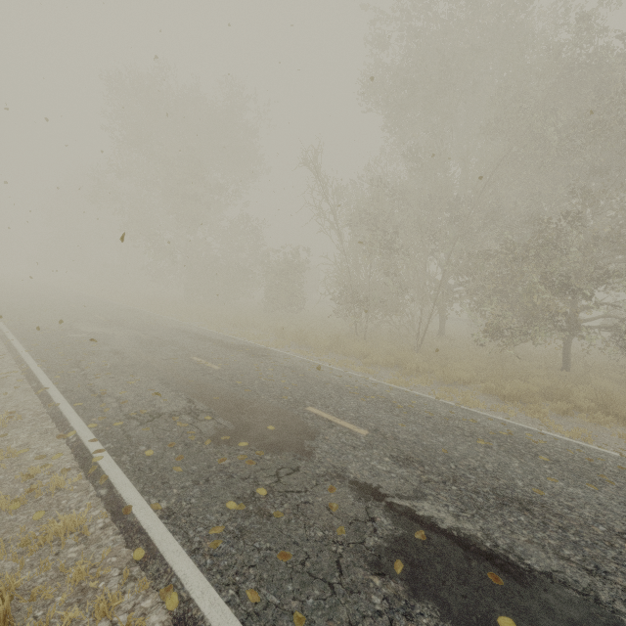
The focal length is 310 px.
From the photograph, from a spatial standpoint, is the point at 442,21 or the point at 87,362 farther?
the point at 442,21

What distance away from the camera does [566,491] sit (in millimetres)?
4648

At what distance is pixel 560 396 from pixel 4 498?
12565mm

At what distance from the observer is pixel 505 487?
15.1 feet

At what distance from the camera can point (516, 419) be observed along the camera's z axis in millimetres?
8094

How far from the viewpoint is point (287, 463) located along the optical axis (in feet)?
15.6

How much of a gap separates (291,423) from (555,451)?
5082 millimetres

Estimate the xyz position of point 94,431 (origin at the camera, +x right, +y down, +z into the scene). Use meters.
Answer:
(-3.72, 2.02, 5.32)

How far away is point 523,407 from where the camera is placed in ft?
28.7

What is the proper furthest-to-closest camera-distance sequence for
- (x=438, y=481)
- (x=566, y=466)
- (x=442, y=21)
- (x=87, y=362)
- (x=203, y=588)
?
1. (x=442, y=21)
2. (x=87, y=362)
3. (x=566, y=466)
4. (x=438, y=481)
5. (x=203, y=588)

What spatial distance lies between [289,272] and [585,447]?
63.1 ft

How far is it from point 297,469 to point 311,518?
0.96 meters

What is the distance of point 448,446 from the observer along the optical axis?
5.70 meters

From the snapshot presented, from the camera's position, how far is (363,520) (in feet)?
12.2

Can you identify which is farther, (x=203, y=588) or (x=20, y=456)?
(x=20, y=456)

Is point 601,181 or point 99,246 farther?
point 99,246

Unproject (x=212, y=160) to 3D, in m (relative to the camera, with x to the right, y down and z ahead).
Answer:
(-8.82, -13.39, 27.55)

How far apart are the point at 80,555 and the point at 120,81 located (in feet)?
98.8

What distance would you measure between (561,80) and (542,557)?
50.3 ft

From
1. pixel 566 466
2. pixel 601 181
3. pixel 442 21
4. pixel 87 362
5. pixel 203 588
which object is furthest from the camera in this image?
pixel 442 21

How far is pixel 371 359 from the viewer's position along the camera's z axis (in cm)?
1266

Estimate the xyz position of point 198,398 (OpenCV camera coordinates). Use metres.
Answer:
(-2.52, 1.88, 6.87)

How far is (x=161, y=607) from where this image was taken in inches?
108
